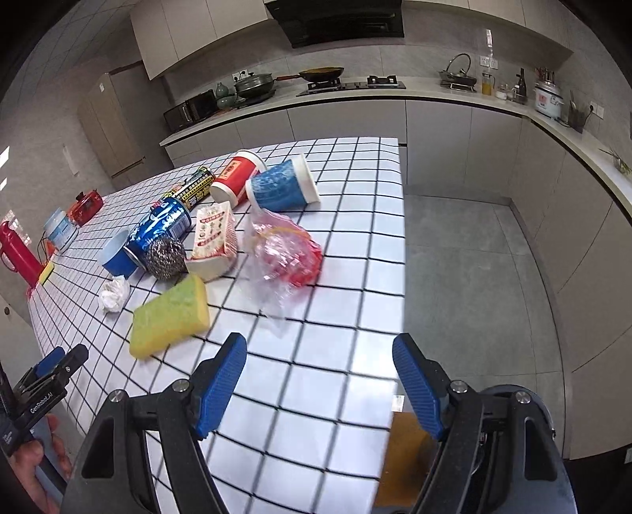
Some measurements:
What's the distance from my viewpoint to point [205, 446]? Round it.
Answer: The distance between the lens and point [205, 446] is 6 in.
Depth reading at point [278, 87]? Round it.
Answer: The scene depth at point [278, 87] is 65 in.
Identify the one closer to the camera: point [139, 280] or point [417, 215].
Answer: Measured from the camera, the closer of point [139, 280] and point [417, 215] is point [139, 280].
